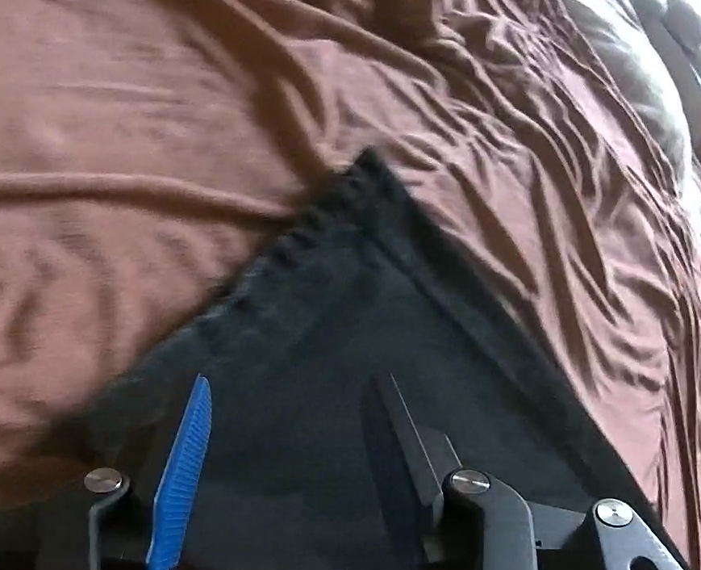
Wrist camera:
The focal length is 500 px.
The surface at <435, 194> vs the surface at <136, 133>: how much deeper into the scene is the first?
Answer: Approx. 5.0 inches.
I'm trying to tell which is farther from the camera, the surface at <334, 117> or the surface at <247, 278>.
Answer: The surface at <334, 117>.
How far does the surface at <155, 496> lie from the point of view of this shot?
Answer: Approx. 3.0 inches.
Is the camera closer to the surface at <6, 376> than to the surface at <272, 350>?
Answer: Yes.
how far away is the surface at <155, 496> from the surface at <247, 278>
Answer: Approx. 5.6 inches.
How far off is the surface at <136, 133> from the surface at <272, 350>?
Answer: Approx. 4.9 inches.
